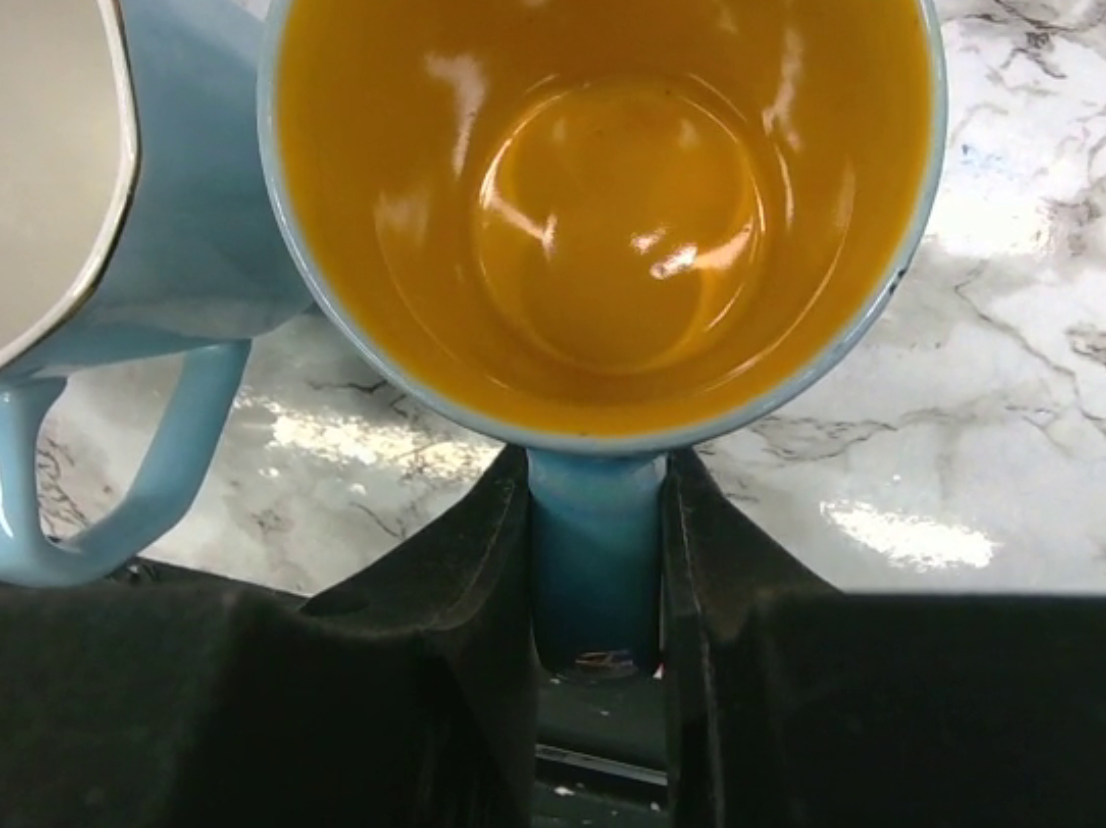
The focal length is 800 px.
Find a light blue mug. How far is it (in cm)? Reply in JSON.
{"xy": [594, 476], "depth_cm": 11.1}
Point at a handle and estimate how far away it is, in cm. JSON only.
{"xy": [17, 553], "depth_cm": 12.5}
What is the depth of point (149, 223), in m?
0.114
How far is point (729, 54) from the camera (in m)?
0.127
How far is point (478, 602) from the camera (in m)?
0.080
